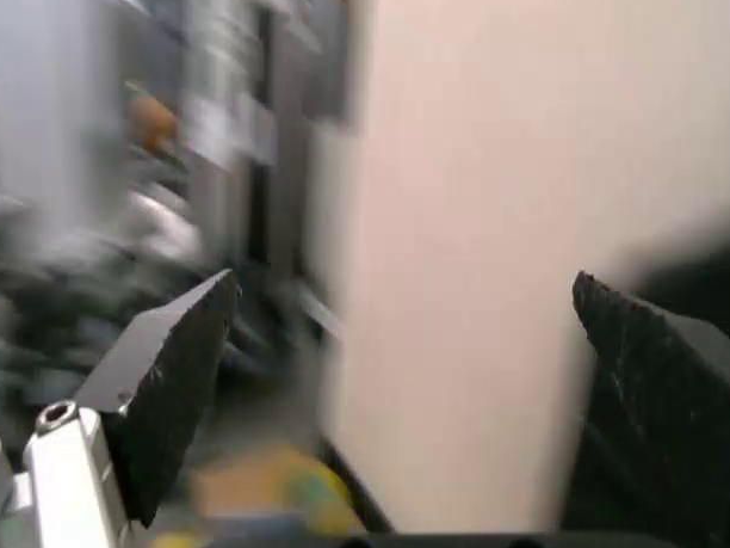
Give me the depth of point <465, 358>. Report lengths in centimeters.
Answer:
Maybe 45.4 cm.
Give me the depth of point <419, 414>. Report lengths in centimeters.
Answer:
Maybe 52.2 cm.
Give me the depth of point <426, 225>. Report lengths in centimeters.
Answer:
Maybe 47.9 cm.
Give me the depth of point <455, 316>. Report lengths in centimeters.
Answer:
Maybe 46.0 cm.
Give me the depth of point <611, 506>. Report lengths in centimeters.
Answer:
Maybe 32.5 cm.
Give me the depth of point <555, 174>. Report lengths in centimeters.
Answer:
Maybe 35.3 cm.
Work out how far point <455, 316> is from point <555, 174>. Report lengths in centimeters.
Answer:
About 16.5 cm.
